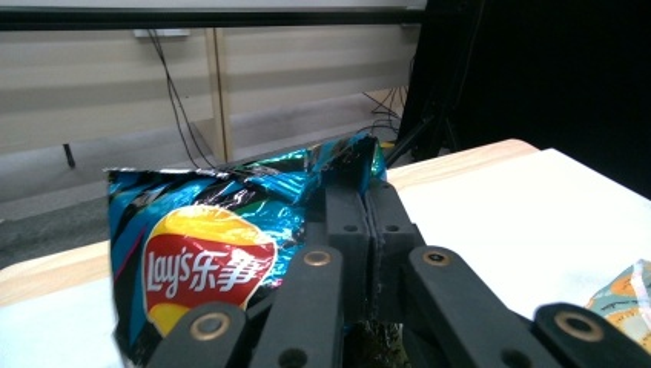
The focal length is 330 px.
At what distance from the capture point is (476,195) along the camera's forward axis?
0.455 m

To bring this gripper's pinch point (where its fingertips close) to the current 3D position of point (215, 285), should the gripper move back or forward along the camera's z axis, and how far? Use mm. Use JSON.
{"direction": "back", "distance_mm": 26}

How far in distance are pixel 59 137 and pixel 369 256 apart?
54.98 inches

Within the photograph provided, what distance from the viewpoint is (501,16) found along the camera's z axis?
1.252m

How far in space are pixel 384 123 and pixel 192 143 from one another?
111.8cm

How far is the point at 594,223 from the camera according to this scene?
0.436m

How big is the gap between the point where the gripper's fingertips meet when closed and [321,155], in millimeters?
21

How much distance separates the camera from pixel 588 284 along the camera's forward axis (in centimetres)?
35.5

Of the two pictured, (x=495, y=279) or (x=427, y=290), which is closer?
(x=427, y=290)

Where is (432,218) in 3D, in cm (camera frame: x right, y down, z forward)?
(13.0, 4.2, 40.9)

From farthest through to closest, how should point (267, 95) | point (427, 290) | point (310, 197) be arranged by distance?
point (267, 95), point (310, 197), point (427, 290)

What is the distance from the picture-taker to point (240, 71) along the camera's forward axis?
4.544ft

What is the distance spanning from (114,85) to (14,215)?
0.645 metres

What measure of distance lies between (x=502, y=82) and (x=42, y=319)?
1.478m

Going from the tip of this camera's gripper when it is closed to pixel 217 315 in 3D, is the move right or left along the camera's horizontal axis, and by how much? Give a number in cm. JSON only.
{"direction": "left", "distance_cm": 2.9}

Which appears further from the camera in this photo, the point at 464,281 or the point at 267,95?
the point at 267,95

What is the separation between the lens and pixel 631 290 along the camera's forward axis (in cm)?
28.0

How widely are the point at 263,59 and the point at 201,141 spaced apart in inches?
19.96

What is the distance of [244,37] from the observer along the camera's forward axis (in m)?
1.315

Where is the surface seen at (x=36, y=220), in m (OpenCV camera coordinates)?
(-1.101, 0.136, 1.256)

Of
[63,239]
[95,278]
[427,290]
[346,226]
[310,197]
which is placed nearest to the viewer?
[427,290]

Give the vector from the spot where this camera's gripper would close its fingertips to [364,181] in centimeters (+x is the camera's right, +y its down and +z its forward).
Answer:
(0.3, -0.8, -0.4)

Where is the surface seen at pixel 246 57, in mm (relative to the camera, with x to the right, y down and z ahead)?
(-326, -522, 1364)

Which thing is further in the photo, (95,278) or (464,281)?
(95,278)

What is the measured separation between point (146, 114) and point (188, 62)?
24.9 cm

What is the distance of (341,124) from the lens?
1.996 meters

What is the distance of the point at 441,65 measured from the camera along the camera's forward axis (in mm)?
1368
